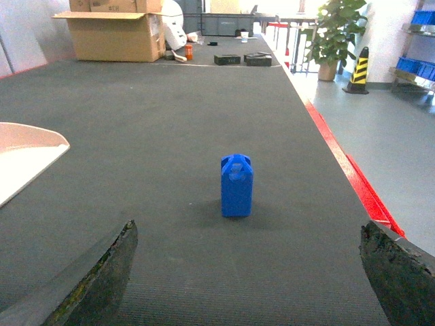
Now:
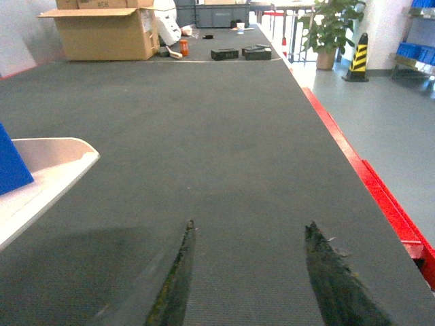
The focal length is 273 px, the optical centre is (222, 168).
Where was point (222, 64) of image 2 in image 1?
[224, 68]
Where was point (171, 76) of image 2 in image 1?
[175, 77]
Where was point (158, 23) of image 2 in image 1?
[165, 28]
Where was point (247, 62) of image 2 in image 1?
[248, 67]
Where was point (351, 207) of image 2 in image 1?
[332, 192]
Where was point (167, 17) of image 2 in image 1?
[174, 23]
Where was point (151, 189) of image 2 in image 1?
[151, 171]
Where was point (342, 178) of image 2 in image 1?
[326, 168]
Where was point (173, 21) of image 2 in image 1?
[180, 27]
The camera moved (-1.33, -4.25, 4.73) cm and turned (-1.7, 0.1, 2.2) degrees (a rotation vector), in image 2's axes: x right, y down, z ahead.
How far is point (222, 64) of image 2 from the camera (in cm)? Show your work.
Same point in image 1: (224, 68)
Lens distortion: small
Without the rotation = (224, 68) rotated by (1.7, -0.1, -2.2) degrees = (220, 59)
Shift in y = 59 - 64 = -5 px, too small to triangulate
Depth: about 135.9 cm
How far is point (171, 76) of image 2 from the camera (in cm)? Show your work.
Same point in image 1: (175, 77)
Lens distortion: small
Without the rotation = (175, 77) rotated by (1.7, -0.1, -2.2) degrees = (170, 70)
Shift in y = 70 - 76 = -6 px, too small to triangulate
Depth: about 117.6 cm
